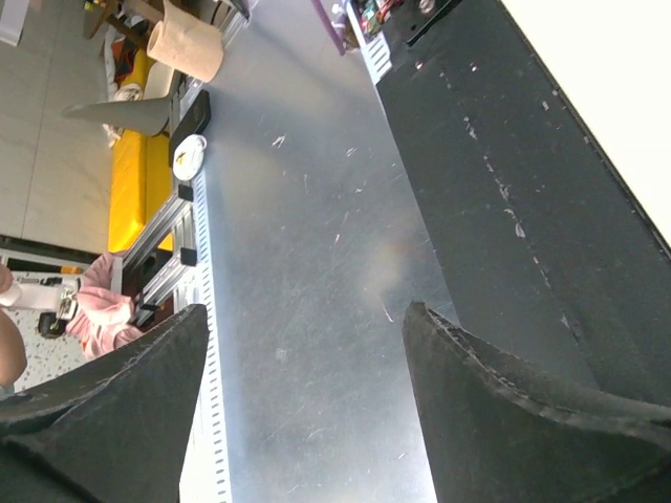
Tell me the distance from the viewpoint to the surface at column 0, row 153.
232.5 cm
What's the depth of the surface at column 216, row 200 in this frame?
67.5 cm
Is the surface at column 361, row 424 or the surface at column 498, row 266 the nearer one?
the surface at column 498, row 266
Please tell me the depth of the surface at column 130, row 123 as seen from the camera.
214.8 cm
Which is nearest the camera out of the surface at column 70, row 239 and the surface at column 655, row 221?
the surface at column 655, row 221
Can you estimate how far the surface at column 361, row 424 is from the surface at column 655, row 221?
25.6 cm
